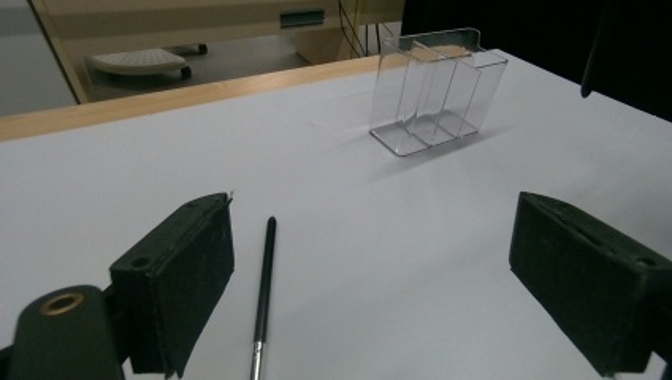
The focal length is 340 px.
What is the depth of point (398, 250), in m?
0.260
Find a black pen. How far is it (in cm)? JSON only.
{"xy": [267, 266], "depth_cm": 23.5}
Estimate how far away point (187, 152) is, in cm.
33.1
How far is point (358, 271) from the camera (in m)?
0.243
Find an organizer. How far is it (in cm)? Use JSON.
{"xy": [439, 75], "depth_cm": 30.3}
